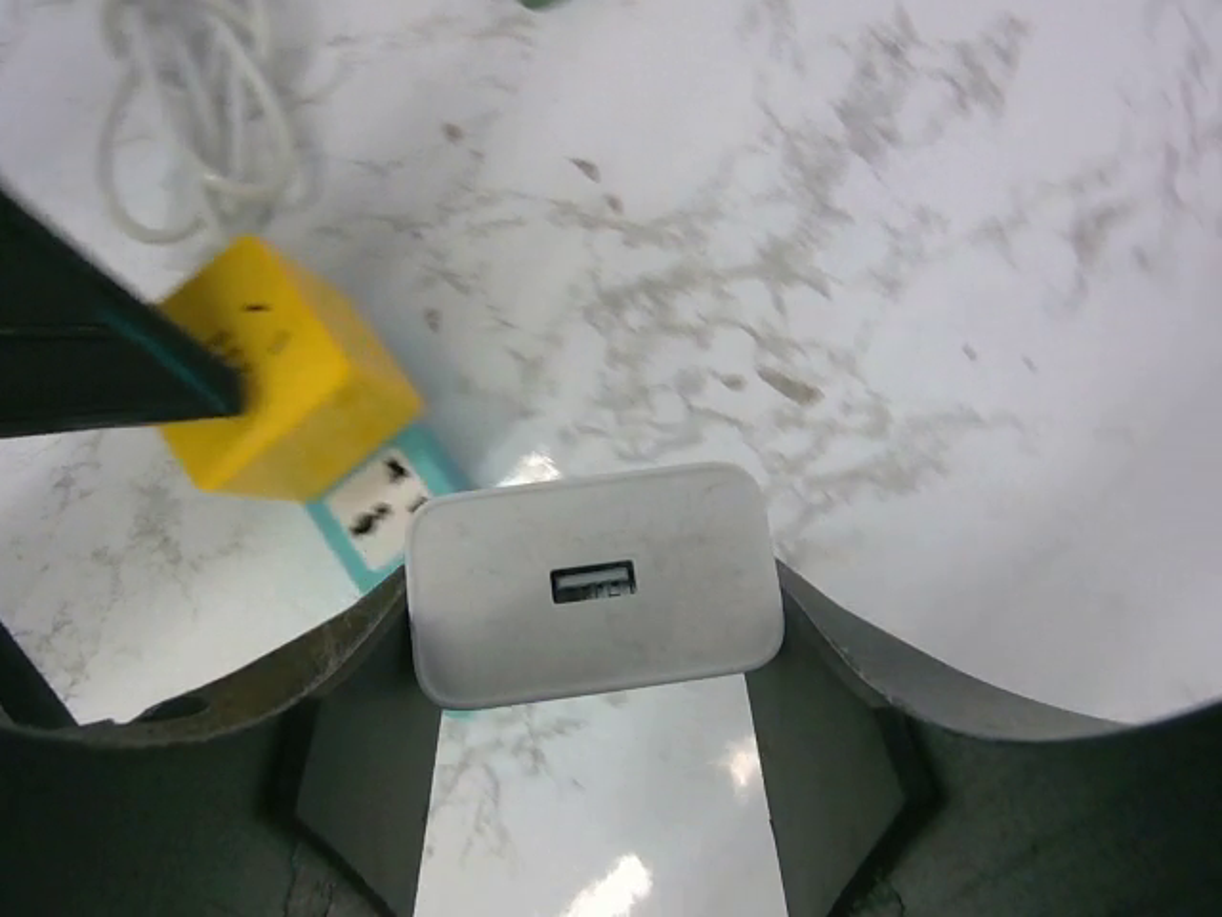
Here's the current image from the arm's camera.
Width of the white plug seen at [621, 581] greater than 0.8 inches?
(1) No (2) Yes
2
Quick question, how long is the white plug seen at [621, 581]?
2 inches.
How far is the white plug seen at [621, 581] from me, looking through this camera?
4 inches.
Let me know the depth of the yellow socket cube.
(1) 9 inches (2) 14 inches
1
